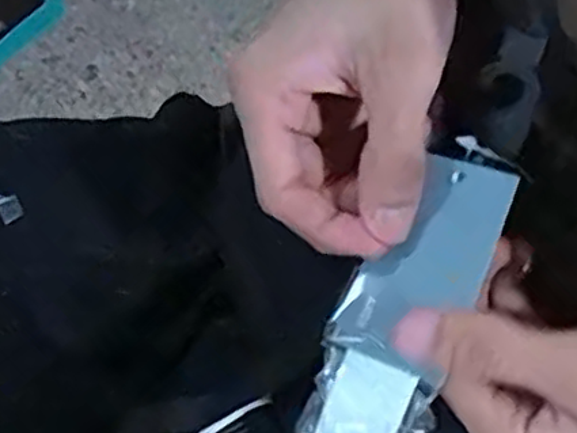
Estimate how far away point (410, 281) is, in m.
0.268
